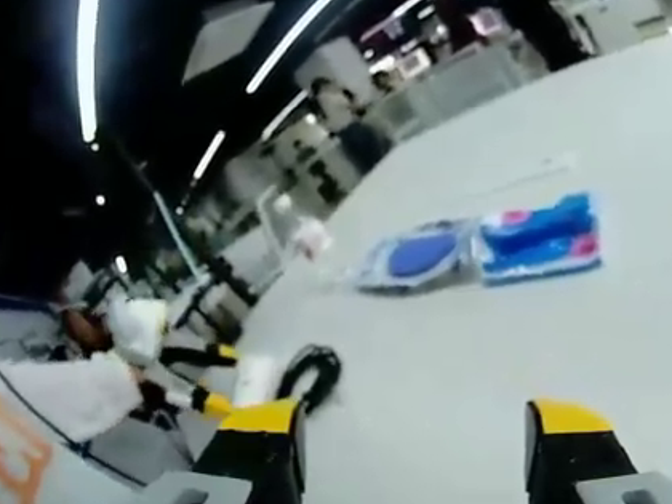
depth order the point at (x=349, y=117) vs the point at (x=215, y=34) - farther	the point at (x=349, y=117)
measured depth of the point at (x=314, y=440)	320 mm
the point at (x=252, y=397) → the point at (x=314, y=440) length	110 mm
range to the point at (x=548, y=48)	1879 mm
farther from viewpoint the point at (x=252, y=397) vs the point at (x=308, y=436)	the point at (x=252, y=397)
